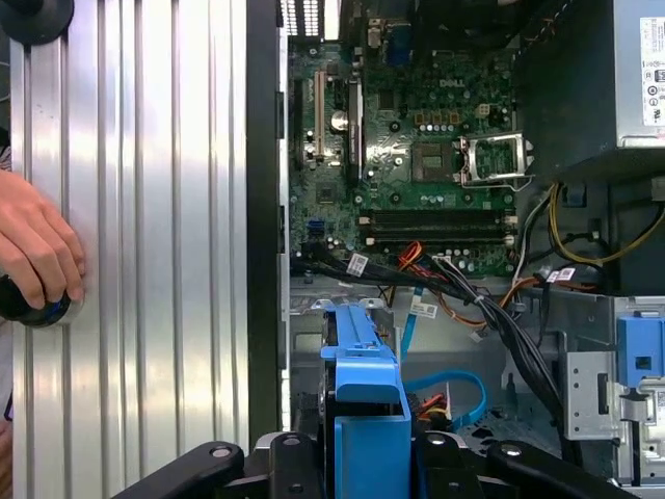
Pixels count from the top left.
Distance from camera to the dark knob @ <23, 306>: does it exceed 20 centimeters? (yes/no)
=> Yes
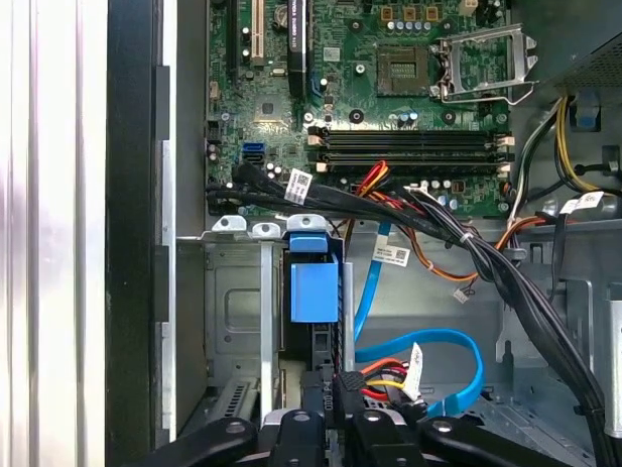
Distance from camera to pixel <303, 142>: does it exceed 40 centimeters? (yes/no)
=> No
